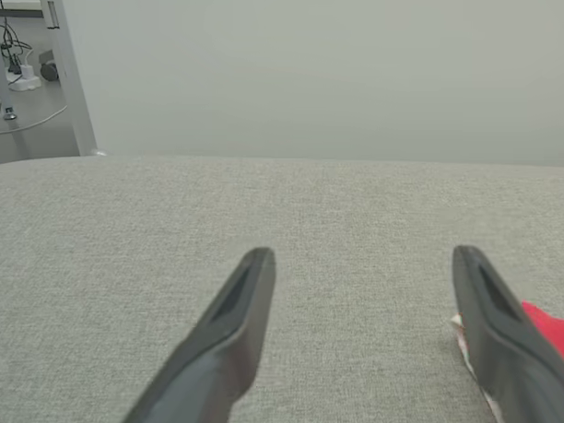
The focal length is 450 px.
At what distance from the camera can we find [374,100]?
653mm

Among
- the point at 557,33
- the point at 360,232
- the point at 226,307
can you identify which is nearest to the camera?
the point at 226,307

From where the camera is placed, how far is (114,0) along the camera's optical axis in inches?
24.24

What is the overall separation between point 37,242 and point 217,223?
12.1cm

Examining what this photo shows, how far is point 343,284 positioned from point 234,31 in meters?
0.459

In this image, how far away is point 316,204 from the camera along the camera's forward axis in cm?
36.1

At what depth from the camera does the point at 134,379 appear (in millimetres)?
228

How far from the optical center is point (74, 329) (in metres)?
0.258

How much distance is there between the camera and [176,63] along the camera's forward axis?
653 millimetres

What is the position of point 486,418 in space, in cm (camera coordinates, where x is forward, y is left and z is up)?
(19.8, -9.6, -9.8)

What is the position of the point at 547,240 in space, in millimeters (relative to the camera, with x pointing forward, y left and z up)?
(310, -197, -21)

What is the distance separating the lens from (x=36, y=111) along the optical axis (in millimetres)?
1583

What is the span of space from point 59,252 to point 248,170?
0.175 metres

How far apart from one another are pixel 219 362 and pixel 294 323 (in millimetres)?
180

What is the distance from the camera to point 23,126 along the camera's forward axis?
1.477 metres

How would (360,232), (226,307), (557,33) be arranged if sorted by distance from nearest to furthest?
(226,307) < (360,232) < (557,33)

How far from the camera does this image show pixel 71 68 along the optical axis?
2.201 feet

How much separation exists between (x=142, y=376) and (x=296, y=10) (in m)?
0.513

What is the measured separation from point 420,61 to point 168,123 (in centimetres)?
38.0

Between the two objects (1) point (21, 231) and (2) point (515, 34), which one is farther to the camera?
(2) point (515, 34)

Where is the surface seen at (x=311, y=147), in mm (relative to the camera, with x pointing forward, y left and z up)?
(704, -48, 100)

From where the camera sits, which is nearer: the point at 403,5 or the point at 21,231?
the point at 21,231

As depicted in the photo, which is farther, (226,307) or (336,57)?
(336,57)
